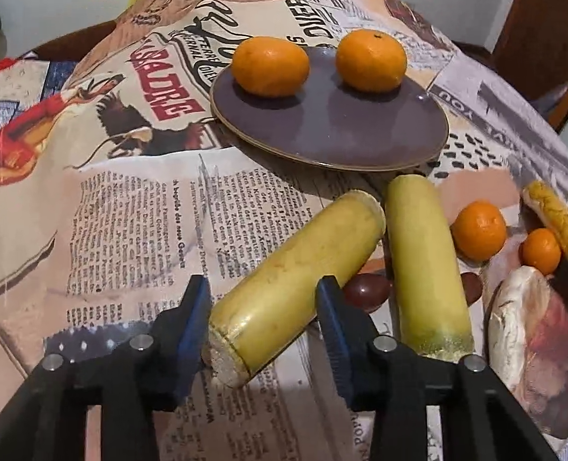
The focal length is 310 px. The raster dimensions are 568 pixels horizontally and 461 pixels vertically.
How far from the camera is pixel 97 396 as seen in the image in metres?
0.061

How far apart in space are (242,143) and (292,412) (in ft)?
0.539

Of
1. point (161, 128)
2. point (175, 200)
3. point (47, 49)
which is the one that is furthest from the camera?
point (47, 49)

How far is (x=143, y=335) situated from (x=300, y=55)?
224 mm

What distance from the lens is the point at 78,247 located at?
14.8 cm

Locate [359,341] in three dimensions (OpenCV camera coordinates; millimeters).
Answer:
(22, 32, 83)

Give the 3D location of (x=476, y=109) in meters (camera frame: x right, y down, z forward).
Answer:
(0.210, -0.124, 0.268)

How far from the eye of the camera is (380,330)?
14.7cm

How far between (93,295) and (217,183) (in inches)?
3.84

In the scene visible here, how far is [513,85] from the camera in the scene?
1.550m

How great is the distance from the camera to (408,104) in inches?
9.80

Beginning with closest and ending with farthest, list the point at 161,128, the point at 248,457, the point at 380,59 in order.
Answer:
1. the point at 248,457
2. the point at 161,128
3. the point at 380,59

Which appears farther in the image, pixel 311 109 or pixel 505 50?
pixel 505 50

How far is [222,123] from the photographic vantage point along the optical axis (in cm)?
20.9

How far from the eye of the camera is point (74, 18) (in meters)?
0.893

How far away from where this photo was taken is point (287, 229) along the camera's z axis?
174 millimetres

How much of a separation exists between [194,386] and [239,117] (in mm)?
173

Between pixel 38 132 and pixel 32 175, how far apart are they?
51mm

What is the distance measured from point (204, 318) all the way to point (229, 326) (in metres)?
0.014

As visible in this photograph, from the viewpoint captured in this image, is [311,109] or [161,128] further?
[311,109]

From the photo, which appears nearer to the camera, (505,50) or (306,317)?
(306,317)

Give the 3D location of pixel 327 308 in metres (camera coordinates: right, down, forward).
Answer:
(0.014, 0.026, 0.099)

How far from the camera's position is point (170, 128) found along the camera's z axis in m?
0.199
